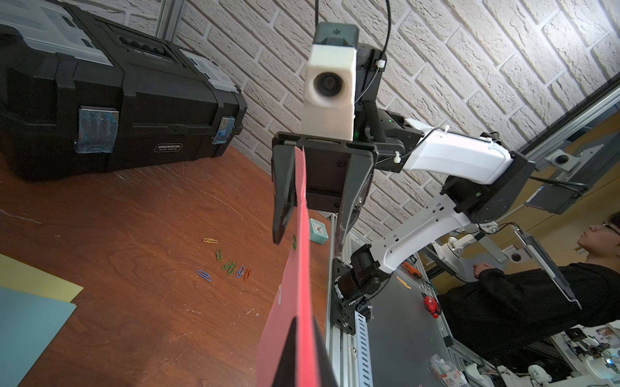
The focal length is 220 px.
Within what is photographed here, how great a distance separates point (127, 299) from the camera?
299mm

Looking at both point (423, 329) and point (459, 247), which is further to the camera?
point (459, 247)

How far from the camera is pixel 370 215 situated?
801mm

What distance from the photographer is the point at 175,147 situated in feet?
1.514

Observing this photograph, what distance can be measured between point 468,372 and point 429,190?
0.536m

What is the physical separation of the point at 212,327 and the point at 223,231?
179mm

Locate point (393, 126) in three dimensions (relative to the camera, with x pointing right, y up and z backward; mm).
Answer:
(117, 90, -288)

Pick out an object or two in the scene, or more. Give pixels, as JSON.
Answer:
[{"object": "green paperclip", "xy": [294, 242]}]

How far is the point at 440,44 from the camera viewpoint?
0.539 m

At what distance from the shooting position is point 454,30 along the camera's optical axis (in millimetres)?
522

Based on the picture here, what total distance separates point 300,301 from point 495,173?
0.417m

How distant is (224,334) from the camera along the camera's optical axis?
34.4 cm

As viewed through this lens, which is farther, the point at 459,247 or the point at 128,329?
the point at 459,247

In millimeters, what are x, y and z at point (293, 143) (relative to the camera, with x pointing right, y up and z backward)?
(-12, 48, -204)

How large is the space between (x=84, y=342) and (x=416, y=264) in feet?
3.564

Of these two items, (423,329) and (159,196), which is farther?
(423,329)

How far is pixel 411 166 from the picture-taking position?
0.336m

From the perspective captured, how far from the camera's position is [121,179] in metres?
0.402
